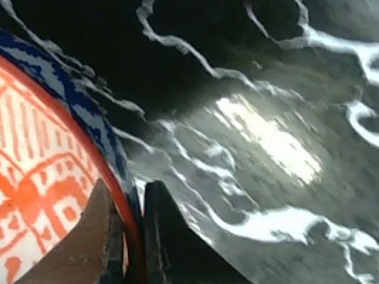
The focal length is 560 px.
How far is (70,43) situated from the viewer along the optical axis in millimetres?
154

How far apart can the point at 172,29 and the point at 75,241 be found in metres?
0.070

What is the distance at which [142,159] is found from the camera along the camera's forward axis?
17.4cm

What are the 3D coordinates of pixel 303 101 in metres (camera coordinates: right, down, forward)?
(0.031, -0.011, 0.155)

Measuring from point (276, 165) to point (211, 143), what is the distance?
0.79 inches

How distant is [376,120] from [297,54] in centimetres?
2.9

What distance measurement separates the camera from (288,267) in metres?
0.193

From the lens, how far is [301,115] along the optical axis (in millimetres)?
157

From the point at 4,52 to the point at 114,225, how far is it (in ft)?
0.135

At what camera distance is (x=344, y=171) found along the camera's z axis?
167mm

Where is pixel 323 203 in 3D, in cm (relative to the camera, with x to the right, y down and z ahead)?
(4.0, 1.9, 17.4)

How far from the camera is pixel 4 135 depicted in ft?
0.510

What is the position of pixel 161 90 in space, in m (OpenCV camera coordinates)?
(-0.008, -0.015, 0.159)

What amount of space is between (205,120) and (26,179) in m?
0.056

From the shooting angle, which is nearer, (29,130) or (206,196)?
(29,130)

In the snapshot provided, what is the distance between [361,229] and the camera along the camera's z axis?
17.8cm

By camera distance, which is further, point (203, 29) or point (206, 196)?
point (206, 196)

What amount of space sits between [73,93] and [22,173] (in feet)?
0.191

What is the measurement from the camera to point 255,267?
19.5 centimetres

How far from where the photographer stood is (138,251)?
0.116m

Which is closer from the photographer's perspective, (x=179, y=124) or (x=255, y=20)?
(x=255, y=20)
